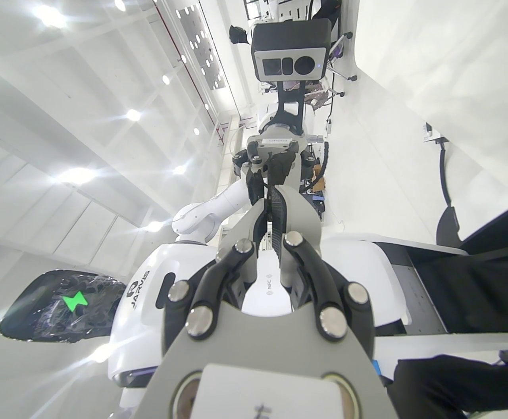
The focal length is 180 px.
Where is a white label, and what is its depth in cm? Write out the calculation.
Pixel: (228, 392)
Edge pixels: (197, 391), (339, 391)
Size in pixels = 339 − 197 = 142 px
True size ≈ 3.7 cm
Depth = focal length × true size / size in pixels = 180 × 3.7 / 142 = 4.7 cm
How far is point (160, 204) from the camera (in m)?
4.727
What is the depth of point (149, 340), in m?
0.331
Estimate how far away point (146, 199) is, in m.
4.519
